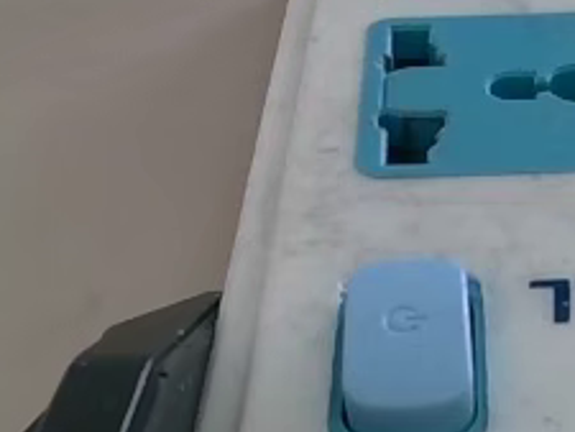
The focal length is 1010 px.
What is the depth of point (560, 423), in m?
0.080
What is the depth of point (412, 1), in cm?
13.2
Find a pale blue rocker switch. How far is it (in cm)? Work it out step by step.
Pixel: (407, 348)
Edges: (336, 352), (479, 352)
Size in pixels = 479 - 336 = 143 px
Real size ≈ 1.2 cm
Distance from the camera = focal length · real size / size in pixels = 1010 · 1.2 / 143 = 8.5 cm
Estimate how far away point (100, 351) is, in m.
0.083
